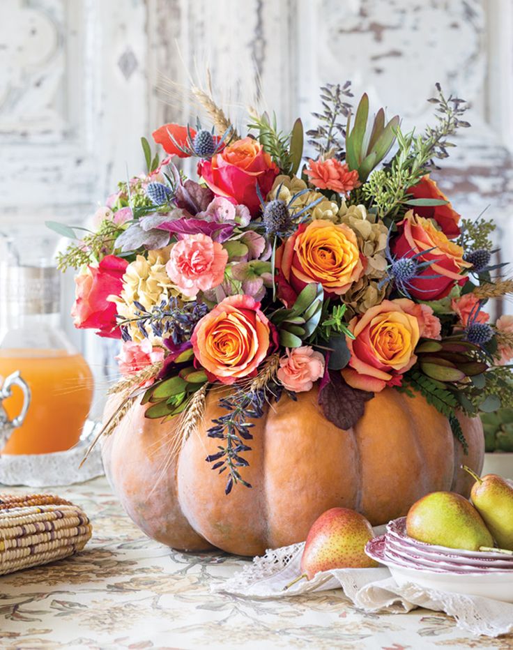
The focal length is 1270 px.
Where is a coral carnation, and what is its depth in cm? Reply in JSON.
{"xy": [196, 264], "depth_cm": 101.2}
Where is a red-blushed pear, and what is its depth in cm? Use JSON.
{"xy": [336, 543], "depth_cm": 97.8}
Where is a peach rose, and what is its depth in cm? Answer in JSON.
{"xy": [383, 344], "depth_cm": 103.4}
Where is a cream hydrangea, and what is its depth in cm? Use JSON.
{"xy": [144, 289], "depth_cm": 105.3}
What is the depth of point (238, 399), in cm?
101.6
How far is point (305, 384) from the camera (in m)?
1.022
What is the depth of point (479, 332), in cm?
107.7
